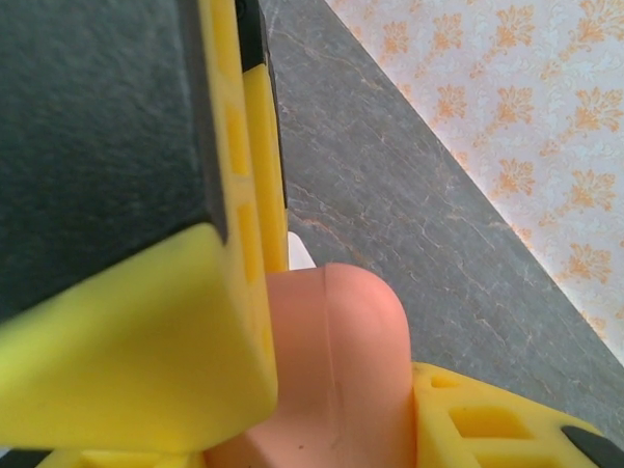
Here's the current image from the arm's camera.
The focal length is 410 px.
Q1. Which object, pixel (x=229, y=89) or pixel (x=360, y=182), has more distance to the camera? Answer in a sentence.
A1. Pixel (x=360, y=182) is more distant.

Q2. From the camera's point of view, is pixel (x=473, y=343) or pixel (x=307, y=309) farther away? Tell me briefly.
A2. pixel (x=473, y=343)

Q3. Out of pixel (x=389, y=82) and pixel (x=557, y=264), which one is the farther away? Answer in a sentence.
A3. Pixel (x=389, y=82) is more distant.

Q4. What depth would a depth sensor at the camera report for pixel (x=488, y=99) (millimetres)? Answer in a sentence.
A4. I'd say 546 millimeters.

